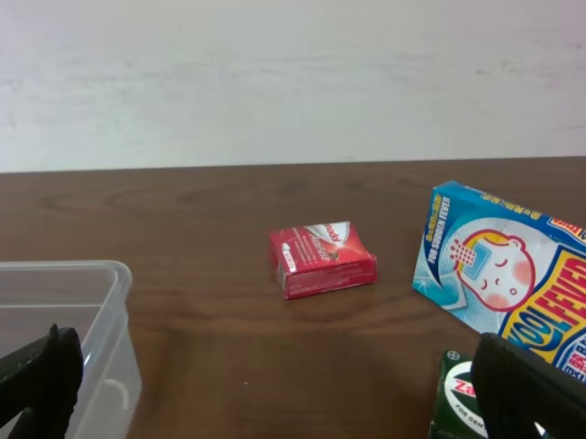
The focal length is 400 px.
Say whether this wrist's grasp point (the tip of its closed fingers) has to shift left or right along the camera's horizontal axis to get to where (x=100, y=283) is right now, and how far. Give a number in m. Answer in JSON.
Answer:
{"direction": "left", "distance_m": 0.118}

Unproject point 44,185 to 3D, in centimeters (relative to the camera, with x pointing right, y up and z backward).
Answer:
(-36.9, 5.0, -56.9)

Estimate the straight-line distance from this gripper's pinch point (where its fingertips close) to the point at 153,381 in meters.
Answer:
0.228

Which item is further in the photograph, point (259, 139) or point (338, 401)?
point (259, 139)

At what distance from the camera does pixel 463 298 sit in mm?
324

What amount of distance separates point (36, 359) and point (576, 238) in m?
0.287

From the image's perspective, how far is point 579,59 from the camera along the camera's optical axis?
0.555 metres

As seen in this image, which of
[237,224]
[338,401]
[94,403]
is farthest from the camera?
[237,224]

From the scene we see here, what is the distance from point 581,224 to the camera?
1.506 ft

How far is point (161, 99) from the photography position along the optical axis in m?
0.561

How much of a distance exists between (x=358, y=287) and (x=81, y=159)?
0.484 meters

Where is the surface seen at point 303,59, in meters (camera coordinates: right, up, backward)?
(0.014, 0.219, -0.540)

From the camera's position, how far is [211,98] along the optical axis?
1.844ft

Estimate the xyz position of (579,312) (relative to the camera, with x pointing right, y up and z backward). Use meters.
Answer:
(0.180, -0.059, -0.256)

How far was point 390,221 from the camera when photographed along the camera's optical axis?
0.473 meters

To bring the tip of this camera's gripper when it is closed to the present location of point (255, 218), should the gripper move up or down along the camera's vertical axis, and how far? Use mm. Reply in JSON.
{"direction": "up", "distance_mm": 35}

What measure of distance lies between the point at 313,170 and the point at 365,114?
0.111m

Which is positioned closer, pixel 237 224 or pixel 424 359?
pixel 424 359

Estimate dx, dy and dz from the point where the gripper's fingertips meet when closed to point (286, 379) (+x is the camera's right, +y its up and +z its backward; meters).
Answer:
(-0.001, -0.081, -0.190)

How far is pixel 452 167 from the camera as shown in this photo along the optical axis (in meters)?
0.602

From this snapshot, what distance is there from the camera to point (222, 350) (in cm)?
30.8

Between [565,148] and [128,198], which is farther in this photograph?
[565,148]

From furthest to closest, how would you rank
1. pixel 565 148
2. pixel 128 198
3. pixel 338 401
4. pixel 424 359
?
pixel 565 148, pixel 128 198, pixel 424 359, pixel 338 401

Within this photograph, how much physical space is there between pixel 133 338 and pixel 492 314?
283 mm

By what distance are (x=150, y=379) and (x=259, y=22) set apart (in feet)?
1.460

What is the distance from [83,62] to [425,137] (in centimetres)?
50.3

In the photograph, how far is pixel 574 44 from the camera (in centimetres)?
54.6
